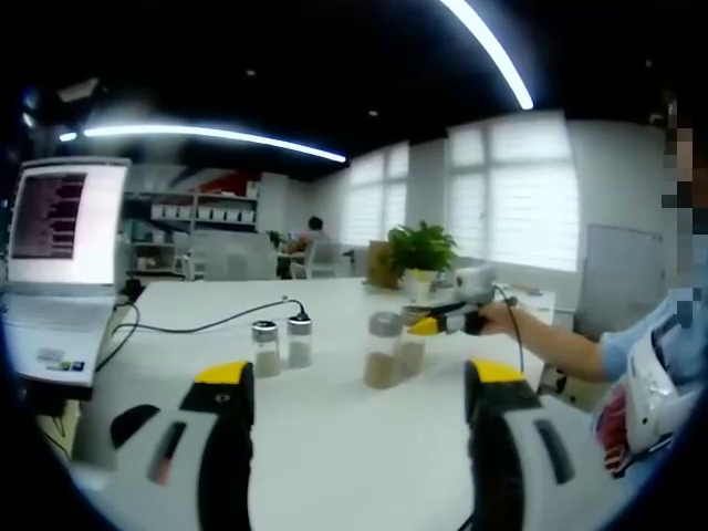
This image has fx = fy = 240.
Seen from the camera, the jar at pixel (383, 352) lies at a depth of 34 cm.
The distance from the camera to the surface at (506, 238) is 214 cm.
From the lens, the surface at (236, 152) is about 429 cm away.
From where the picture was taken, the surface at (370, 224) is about 394 cm away.
